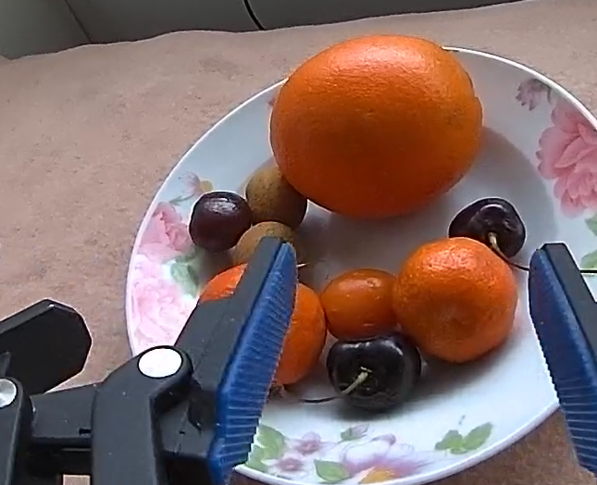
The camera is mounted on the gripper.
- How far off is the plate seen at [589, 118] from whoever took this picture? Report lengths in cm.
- ~17.2 cm
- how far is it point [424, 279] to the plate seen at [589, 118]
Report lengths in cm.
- ~8.2 cm
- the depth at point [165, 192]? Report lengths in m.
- ~0.234 m
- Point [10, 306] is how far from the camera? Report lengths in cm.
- ~27.8 cm
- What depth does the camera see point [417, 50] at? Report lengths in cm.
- ~17.6 cm
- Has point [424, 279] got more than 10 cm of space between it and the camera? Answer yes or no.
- yes
